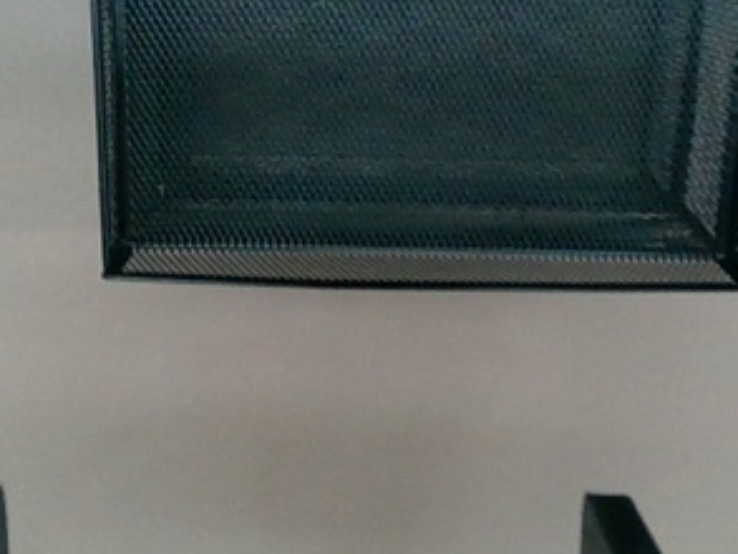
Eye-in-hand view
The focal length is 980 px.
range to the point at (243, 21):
48.0 centimeters
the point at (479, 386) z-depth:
55.4 centimeters
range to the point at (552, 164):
50.8 centimeters
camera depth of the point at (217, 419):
55.9 centimeters
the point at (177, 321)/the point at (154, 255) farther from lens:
the point at (177, 321)
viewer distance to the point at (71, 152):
50.5 centimeters
